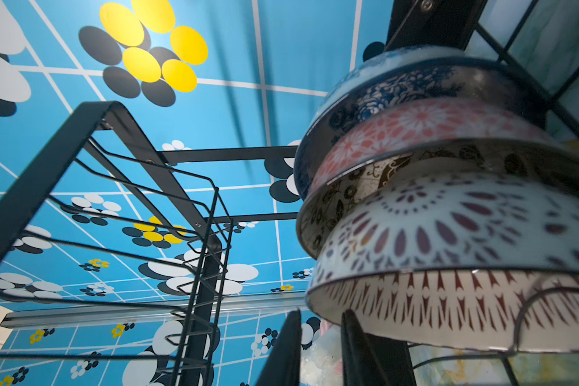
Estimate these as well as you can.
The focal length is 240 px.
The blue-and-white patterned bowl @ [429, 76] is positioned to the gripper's right.
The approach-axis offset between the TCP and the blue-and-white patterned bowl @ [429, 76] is 27 millimeters.
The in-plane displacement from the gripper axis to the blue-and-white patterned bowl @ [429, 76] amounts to 38 millimeters to the right and 82 millimeters up.
